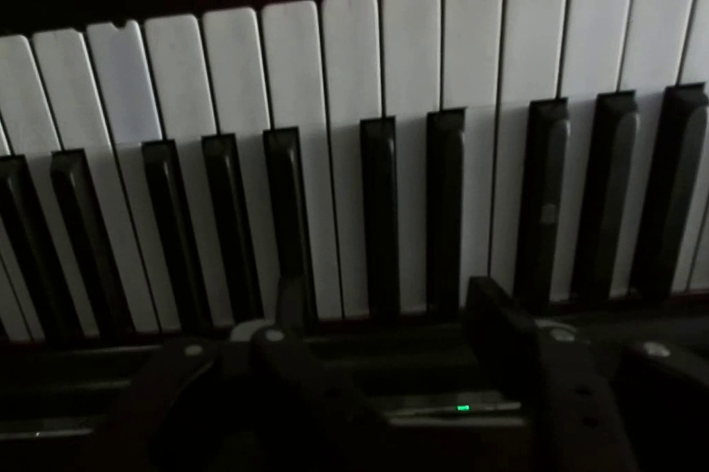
**How long is the black key at (673,167) from one end to the other?**
approximately 0.095 metres

**please estimate depth for the black key at (673,167)**
approximately 0.210 metres

